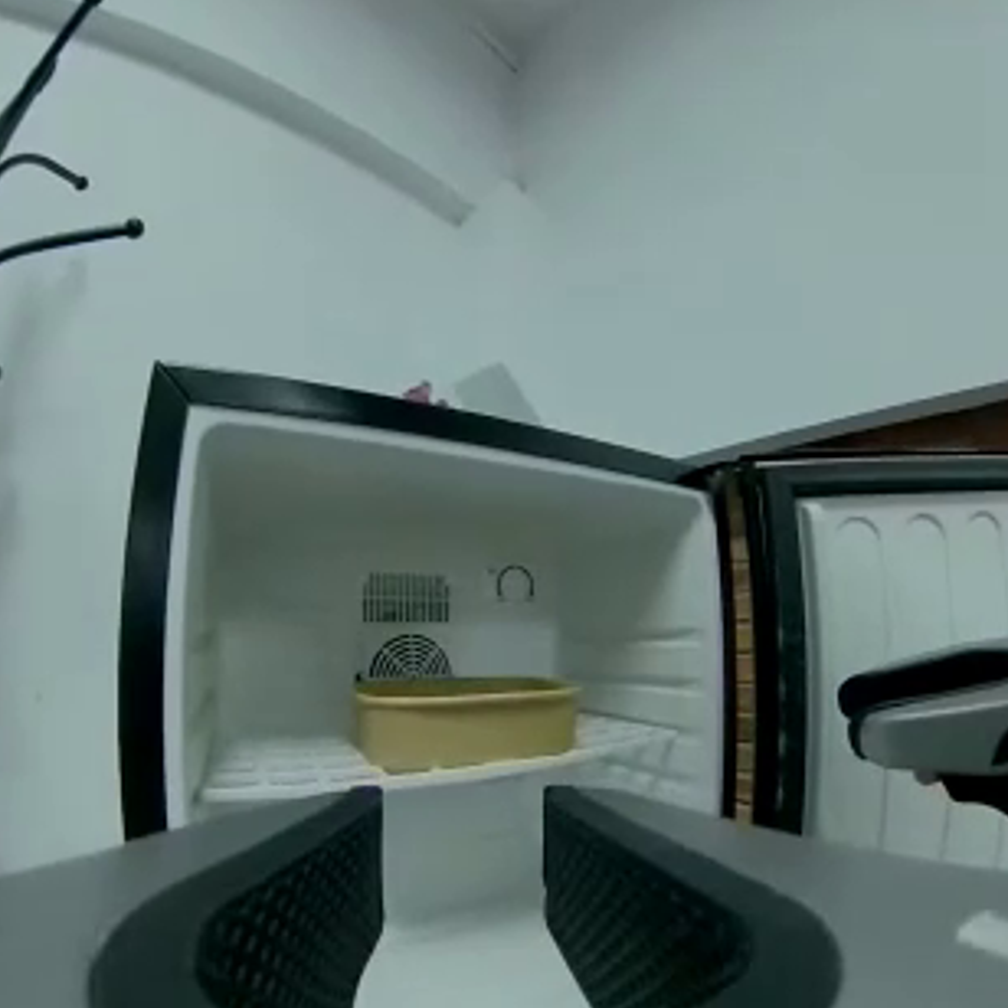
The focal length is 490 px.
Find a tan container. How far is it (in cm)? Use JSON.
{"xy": [414, 724], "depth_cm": 29.9}
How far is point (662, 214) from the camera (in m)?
0.873
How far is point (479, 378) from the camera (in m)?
0.951
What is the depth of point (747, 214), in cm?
74.0
